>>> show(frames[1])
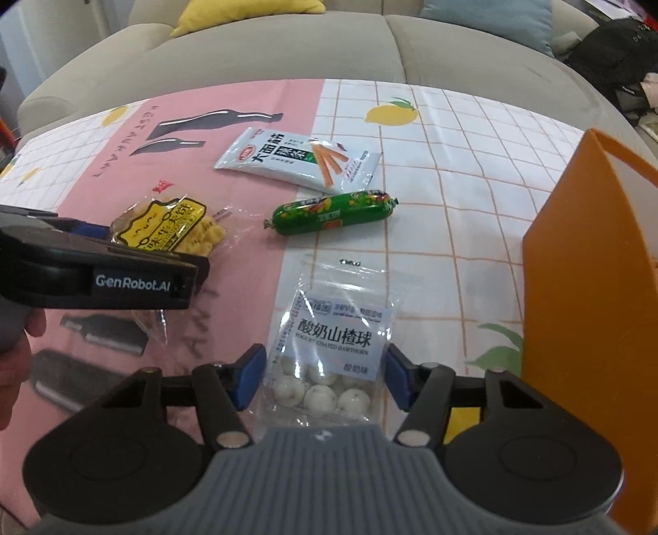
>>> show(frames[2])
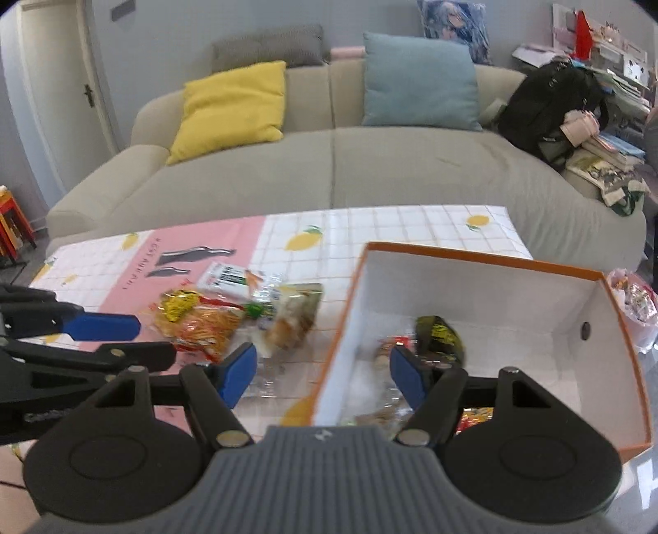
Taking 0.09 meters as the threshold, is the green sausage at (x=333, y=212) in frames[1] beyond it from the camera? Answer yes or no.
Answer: Yes.
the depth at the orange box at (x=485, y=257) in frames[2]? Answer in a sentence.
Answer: The camera is 0.292 meters from the orange box at (x=485, y=257) in frames[2].
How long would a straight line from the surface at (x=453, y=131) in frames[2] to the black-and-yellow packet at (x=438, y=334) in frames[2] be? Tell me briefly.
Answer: Roughly 0.878 meters in a straight line.
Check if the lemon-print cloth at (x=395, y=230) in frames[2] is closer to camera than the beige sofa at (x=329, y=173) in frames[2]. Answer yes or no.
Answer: Yes.
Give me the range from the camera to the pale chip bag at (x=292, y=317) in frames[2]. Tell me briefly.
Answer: About 0.341 meters.
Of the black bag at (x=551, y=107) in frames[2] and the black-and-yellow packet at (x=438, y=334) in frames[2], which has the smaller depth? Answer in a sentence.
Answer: Pretty sure it's the black-and-yellow packet.
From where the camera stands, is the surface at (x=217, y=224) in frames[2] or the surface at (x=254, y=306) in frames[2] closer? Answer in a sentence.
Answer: I'd say the surface at (x=254, y=306) in frames[2].
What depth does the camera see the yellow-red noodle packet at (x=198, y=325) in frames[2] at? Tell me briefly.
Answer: Roughly 0.354 meters.
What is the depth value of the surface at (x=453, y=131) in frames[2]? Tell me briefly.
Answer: Approximately 0.914 meters.
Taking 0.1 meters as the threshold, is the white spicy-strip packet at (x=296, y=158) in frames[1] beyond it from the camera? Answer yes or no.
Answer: Yes.
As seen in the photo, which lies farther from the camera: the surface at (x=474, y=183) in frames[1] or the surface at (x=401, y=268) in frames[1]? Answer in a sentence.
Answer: The more distant is the surface at (x=474, y=183) in frames[1].
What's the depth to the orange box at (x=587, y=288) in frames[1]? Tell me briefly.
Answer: Around 0.110 meters.
